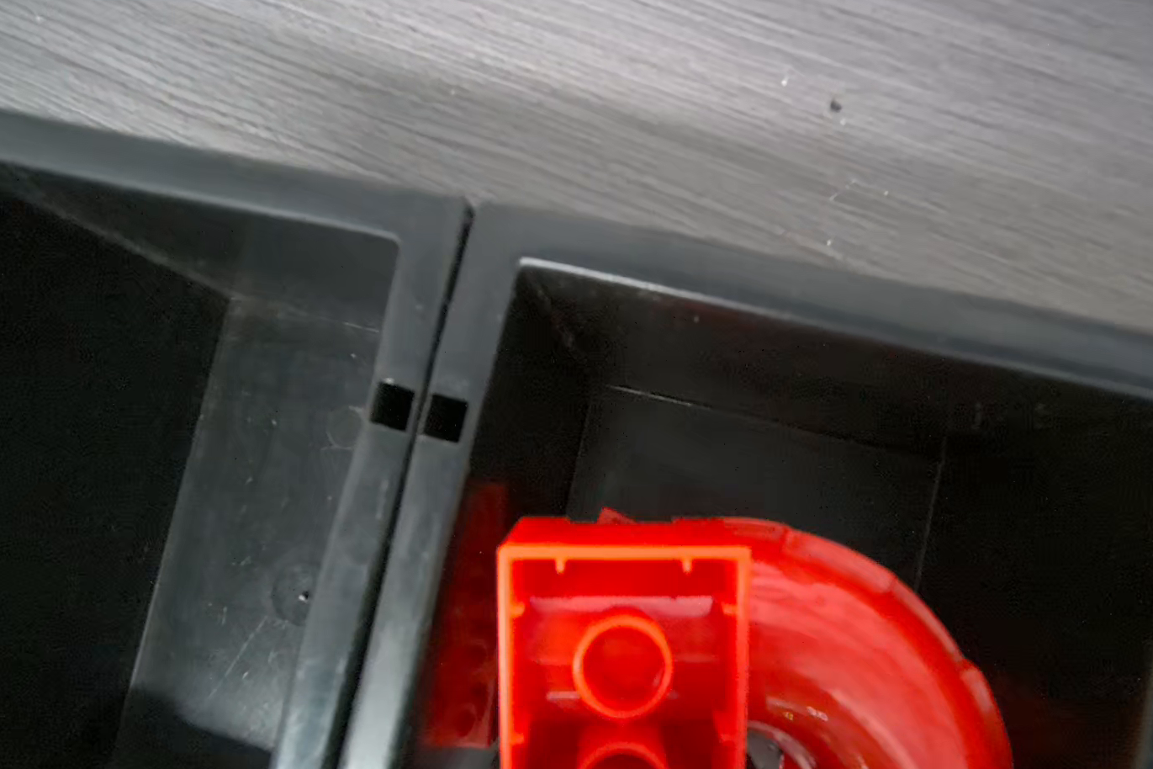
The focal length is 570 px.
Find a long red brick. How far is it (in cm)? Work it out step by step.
Pixel: (625, 733)
Edge pixels: (499, 735), (744, 735)
Size in pixels = 744 − 499 = 245 px
Physical size ≈ 3.2 cm
Distance from the camera = focal length × physical size / size in pixels = 570 × 3.2 / 245 = 7.4 cm
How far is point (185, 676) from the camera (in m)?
0.172
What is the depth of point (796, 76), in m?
0.171
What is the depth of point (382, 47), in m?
0.187
